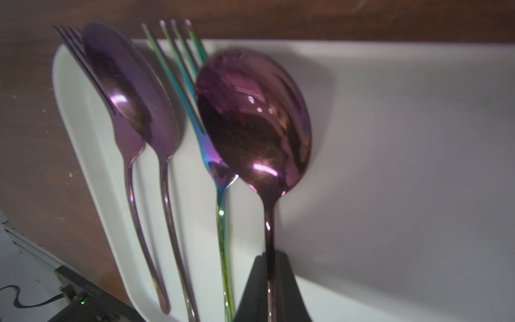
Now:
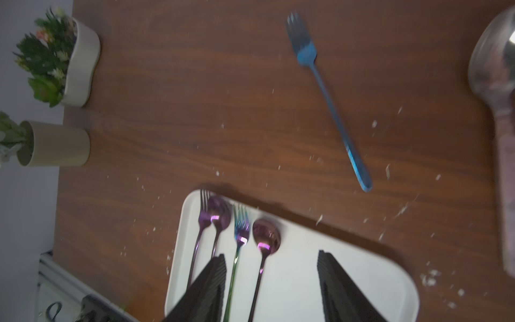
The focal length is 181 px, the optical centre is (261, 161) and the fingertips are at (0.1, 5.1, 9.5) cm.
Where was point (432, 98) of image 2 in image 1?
out of view
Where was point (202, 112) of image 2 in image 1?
out of view
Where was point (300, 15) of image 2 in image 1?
out of view
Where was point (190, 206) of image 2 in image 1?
[86, 108]
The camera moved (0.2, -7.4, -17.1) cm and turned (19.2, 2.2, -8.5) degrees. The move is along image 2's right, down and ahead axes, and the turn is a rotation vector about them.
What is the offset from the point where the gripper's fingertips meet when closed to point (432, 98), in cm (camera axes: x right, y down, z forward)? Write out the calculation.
Same point in image 1: out of view, so can't triangulate
Estimated depth ≈ 17.7 cm
Right of the camera ≈ 16.7 cm
Down from the camera ≈ -5.8 cm
From the fingertips = (right, down, depth) − fingertips = (16.7, -5.8, 17.7) − (0.1, 5.1, 9.5) = (16.6, -10.9, 8.2) cm
Between the fingers? no
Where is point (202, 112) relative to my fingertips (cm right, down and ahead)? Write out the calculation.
Same point in image 1: out of view, so can't triangulate
Estimated depth ≈ 28.4 cm
Right of the camera ≈ -9.4 cm
Down from the camera ≈ -7.3 cm
From the fingertips = (right, down, depth) − fingertips = (-9.4, -7.3, 28.4) − (0.1, 5.1, 9.5) = (-9.5, -12.4, 18.9) cm
Between the fingers? no
